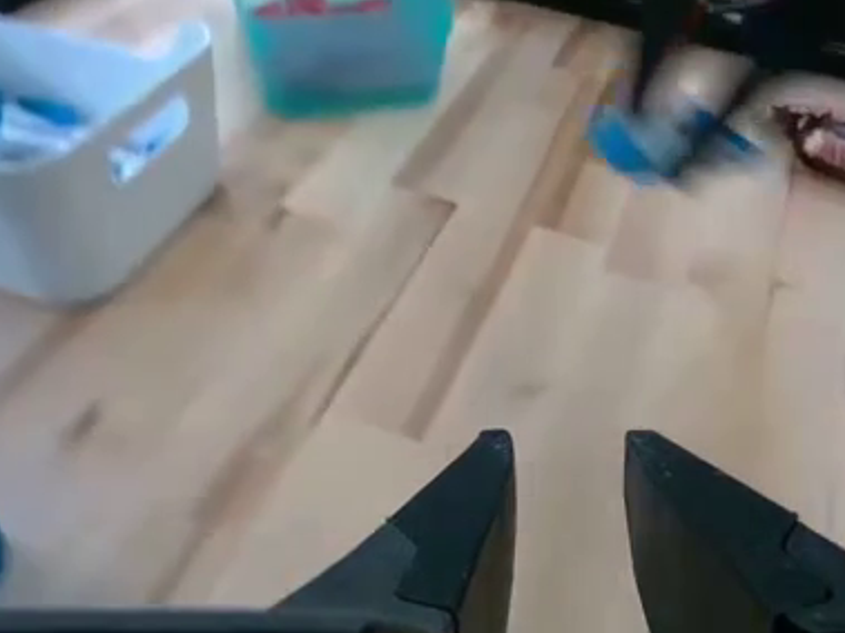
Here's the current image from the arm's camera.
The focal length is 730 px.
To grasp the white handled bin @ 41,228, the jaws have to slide left.
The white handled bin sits 28.8 centimetres from the camera.
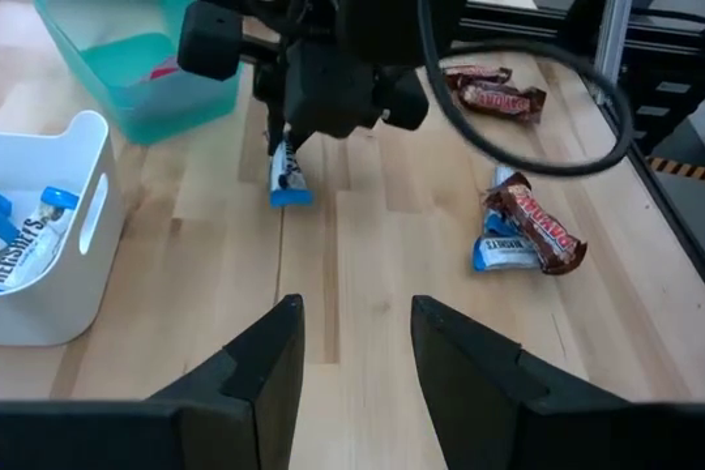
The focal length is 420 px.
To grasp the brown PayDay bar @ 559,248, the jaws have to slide right.
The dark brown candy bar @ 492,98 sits 44.9 centimetres from the camera.
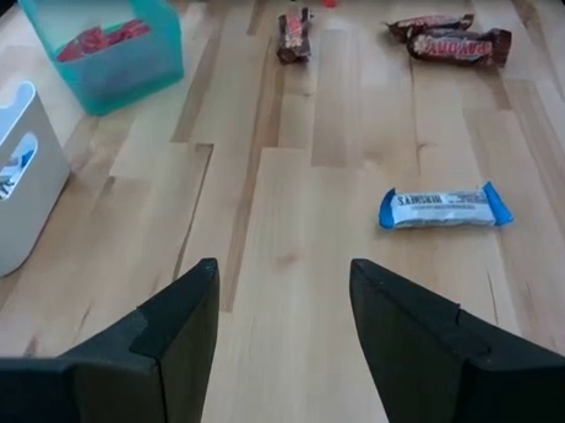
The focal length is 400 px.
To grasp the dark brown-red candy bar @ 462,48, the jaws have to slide right.
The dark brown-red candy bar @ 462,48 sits 38.8 centimetres from the camera.
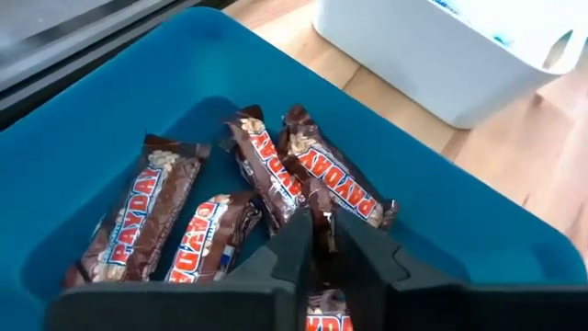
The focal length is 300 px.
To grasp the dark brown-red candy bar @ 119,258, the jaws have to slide left.
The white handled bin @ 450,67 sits 21.2 centimetres from the camera.
